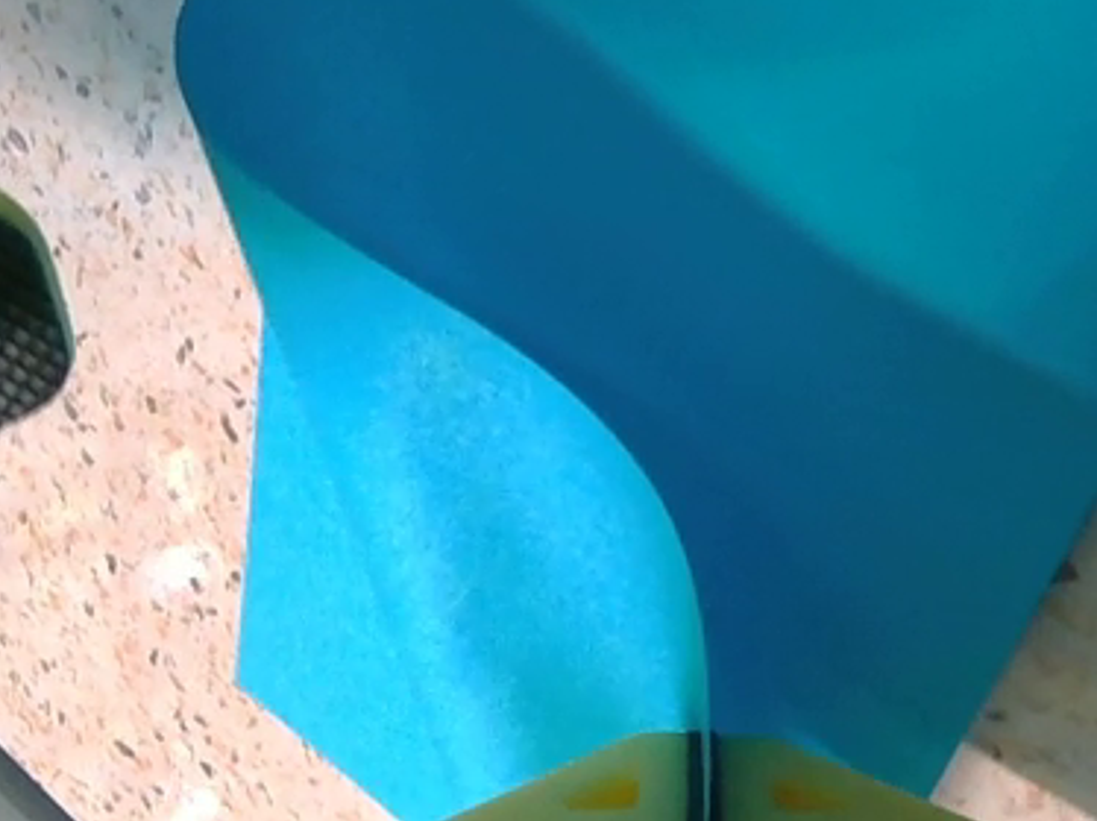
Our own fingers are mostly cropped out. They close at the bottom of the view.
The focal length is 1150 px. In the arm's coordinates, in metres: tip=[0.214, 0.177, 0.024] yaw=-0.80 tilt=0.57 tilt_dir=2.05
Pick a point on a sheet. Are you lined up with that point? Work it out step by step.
Sheet: pixel (925, 7)
Where the gripper would land: (809, 687)
Offset right in the image ≈ 0.009 m
Offset up in the image ≈ 0.061 m
Image right, in the arm's axes = (cos(yaw), sin(yaw)) = (cos(-0.80), sin(-0.80)) = (0.697, -0.717)
Image up, in the arm's axes = (-sin(yaw), cos(yaw)) = (0.717, 0.697)
Move = offset right × image right + offset up × image up = 0.009 × (0.697, -0.717) + 0.061 × (0.717, 0.697) = (0.050, 0.036) m
Goal = tip + move = (0.214, 0.177) + (0.050, 0.036) = (0.264, 0.213) m
Length of the move = √(0.050² + 0.036²) = 0.062 m
Lined up (within 0.02 m)? 0.062 ≥ 0.02, so no
